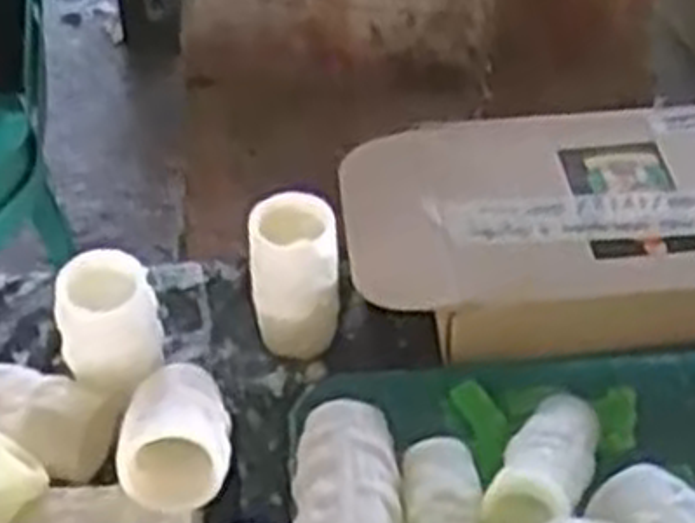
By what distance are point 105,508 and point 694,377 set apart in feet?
1.348

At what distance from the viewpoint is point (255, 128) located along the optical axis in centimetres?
161.6

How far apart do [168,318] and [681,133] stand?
1.355 feet

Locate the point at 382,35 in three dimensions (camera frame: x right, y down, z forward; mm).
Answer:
(40, -258, 1501)

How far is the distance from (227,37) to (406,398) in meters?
0.734

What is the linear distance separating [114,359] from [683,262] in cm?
39.1

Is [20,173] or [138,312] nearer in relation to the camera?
[138,312]

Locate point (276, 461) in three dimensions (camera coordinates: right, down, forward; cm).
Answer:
(-4.8, 13.3, 88.1)

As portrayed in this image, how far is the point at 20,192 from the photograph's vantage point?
1.516 meters

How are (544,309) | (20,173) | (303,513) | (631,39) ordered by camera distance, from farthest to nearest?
1. (631,39)
2. (20,173)
3. (544,309)
4. (303,513)

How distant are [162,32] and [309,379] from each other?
145.5cm

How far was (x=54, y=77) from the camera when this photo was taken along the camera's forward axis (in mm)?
2299

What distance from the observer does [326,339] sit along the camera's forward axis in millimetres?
935

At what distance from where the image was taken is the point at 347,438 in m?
0.828

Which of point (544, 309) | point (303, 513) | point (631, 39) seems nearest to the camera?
point (303, 513)

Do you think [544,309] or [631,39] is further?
[631,39]

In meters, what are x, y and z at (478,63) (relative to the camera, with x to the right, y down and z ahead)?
(0.154, -0.233, 1.543)

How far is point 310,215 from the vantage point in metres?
0.878

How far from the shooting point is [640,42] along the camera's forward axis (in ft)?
5.858

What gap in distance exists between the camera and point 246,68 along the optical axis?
155.3 centimetres

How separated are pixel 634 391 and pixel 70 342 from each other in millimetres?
389

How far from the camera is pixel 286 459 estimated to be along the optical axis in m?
0.872

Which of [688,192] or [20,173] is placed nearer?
[688,192]
